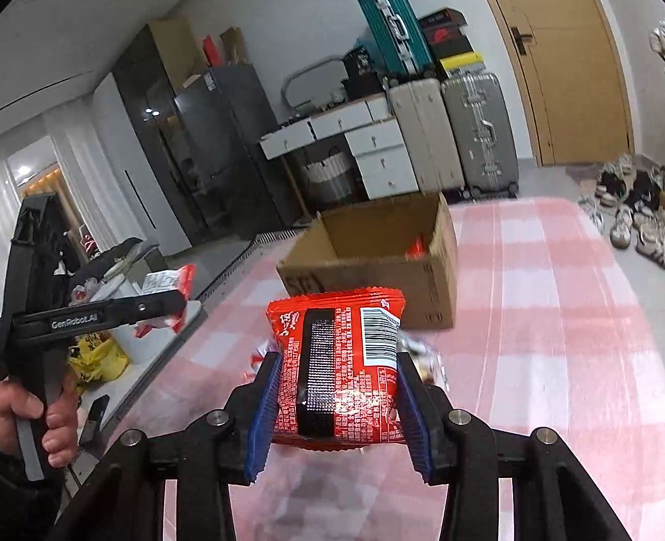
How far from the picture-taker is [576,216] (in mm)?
453

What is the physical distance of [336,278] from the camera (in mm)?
396

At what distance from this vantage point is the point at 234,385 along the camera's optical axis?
424mm

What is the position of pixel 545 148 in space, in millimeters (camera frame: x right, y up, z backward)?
(1813, 1078, -1957)

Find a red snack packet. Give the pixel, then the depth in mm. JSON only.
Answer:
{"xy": [338, 365], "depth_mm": 111}

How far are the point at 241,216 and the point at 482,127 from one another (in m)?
2.33

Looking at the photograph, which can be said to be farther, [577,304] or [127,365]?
[127,365]

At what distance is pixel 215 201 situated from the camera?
9.751 ft

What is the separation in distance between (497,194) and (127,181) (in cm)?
396.5

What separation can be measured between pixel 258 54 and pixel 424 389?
10.856 feet

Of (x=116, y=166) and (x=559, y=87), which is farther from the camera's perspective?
(x=116, y=166)

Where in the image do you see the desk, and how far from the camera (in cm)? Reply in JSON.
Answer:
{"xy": [569, 365], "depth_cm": 24.3}

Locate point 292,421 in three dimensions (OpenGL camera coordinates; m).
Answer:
(-0.015, -0.055, -0.101)

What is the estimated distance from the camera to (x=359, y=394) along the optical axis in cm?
10.2

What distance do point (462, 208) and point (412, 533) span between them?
650 mm

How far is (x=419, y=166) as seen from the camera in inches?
84.73

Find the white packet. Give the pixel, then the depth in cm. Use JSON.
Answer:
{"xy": [166, 284], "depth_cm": 29.0}

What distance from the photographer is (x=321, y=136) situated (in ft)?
7.47

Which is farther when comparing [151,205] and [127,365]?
[151,205]

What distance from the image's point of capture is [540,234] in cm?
45.3
